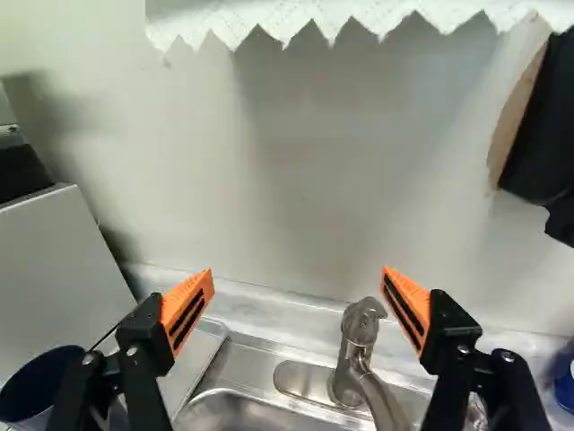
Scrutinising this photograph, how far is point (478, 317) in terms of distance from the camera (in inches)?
14.05

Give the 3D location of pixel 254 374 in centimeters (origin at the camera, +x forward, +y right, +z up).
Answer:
(39.2, -7.6, -27.7)

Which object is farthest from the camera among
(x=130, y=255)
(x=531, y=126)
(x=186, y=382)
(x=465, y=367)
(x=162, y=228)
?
(x=130, y=255)

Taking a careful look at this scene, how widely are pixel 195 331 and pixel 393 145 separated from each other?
0.517m

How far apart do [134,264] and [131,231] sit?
97 mm

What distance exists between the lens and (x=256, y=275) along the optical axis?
1.460ft

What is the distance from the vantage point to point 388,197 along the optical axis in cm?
30.5

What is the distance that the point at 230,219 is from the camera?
39.4cm

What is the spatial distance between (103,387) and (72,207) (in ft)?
1.287

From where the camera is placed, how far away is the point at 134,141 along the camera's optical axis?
1.214 feet

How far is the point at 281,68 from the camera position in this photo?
0.870 ft

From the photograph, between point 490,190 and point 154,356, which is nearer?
point 154,356

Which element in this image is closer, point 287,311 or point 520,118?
point 520,118

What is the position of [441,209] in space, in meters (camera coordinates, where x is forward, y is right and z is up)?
(0.295, 0.202, 0.020)

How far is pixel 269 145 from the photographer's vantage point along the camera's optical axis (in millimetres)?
314

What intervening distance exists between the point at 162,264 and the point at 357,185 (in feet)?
1.562

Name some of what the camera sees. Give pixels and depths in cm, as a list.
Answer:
- faucet (360, 338): 27.3 cm
- wall (295, 162): 31.5 cm
- tray (194, 365): 39.7 cm

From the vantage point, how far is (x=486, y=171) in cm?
26.1
